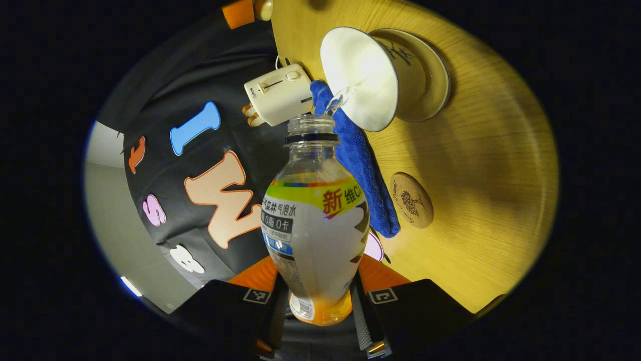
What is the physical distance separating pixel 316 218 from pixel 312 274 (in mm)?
38

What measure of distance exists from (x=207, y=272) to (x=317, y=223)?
1102 millimetres

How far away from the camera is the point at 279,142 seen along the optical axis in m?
0.649

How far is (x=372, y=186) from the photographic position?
310 mm

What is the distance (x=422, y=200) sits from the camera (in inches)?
7.71

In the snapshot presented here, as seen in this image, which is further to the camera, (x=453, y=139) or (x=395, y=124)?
(x=395, y=124)

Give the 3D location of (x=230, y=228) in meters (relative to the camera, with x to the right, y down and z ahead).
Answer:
(-0.434, 0.242, 0.635)

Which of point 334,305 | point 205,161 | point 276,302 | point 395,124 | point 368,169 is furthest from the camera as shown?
point 205,161

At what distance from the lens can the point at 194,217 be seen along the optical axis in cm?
59.9

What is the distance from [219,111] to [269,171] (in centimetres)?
42.0

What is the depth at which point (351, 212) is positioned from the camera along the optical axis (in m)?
0.078

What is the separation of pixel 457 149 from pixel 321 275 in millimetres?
153

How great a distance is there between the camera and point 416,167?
0.183m

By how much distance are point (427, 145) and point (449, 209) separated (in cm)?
9.2

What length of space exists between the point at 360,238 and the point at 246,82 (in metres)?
0.846

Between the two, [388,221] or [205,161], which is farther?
[205,161]

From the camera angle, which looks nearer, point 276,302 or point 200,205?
point 276,302

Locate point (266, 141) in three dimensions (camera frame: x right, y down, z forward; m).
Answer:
(-0.240, -0.203, 0.637)

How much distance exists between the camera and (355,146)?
0.289 m

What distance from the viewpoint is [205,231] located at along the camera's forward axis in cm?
61.8

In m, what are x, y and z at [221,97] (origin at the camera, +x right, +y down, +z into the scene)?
(-0.483, -0.467, 0.549)

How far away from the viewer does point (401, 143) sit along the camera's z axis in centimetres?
18.8

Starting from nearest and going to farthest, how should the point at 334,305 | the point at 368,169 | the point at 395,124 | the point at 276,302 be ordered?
the point at 276,302
the point at 334,305
the point at 395,124
the point at 368,169
